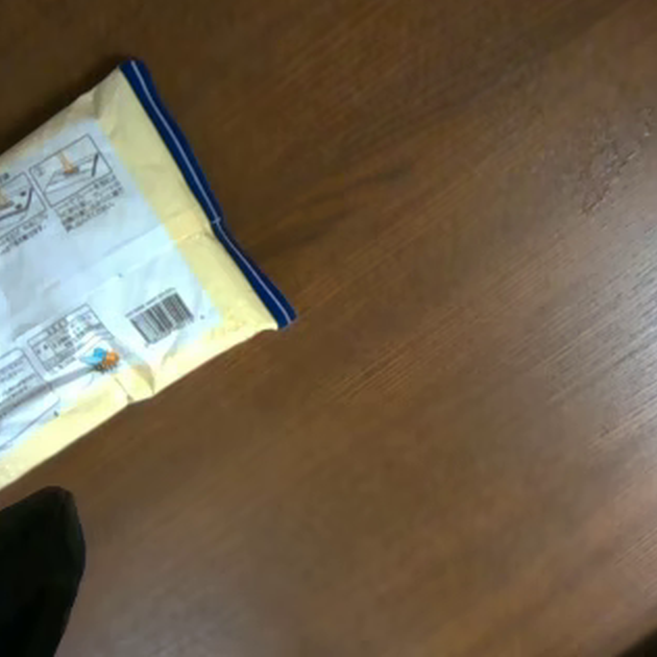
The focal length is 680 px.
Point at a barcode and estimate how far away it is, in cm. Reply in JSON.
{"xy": [163, 315], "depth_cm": 31.0}
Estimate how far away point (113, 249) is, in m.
0.302
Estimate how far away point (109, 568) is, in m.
0.363
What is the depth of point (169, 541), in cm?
36.3
